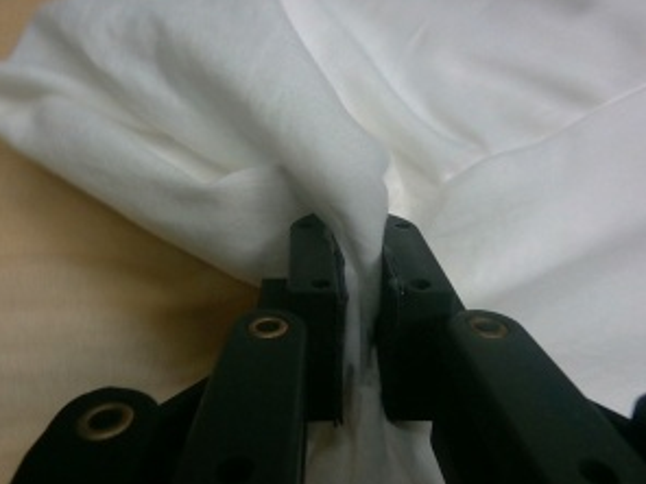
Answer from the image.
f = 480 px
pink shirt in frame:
NO.
